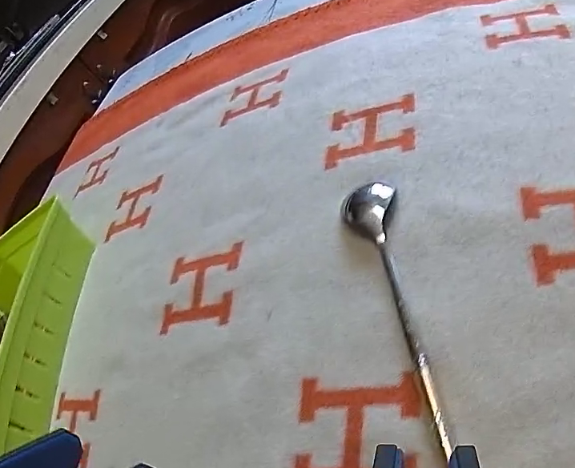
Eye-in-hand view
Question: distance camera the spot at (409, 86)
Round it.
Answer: 25 centimeters

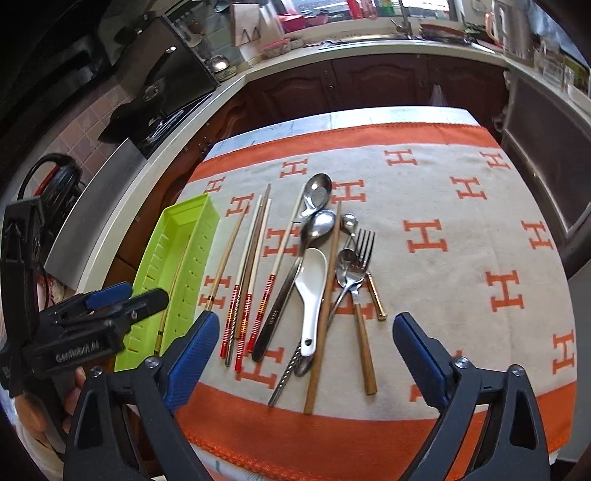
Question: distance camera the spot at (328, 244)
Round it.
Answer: 26 centimeters

